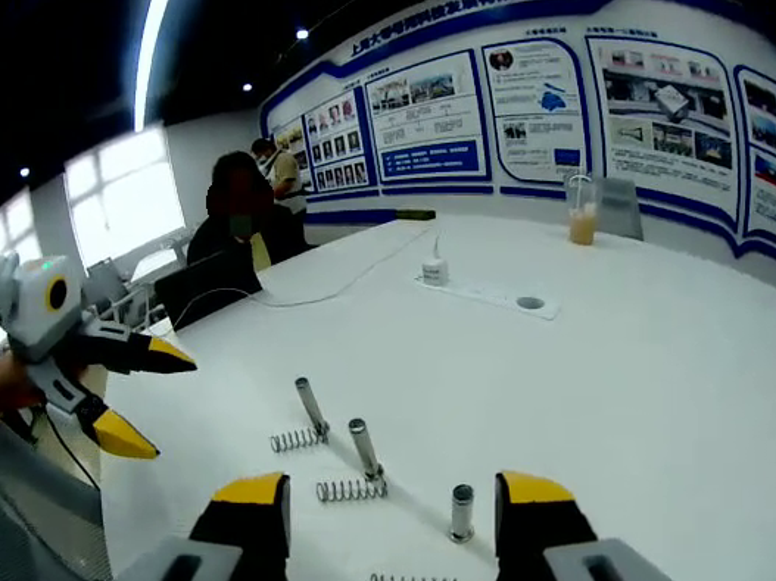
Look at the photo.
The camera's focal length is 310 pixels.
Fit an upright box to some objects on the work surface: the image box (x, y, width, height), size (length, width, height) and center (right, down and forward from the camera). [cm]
- silver metal cylinder: [449, 484, 25, 59], [1.4, 1.0, 5.8], [4.2, 12.8, 13.7] cm
- silver metal cylinder: [349, 418, 35, 63], [1.2, 1.0, 5.8], [-1.5, 11.4, 19.5] cm

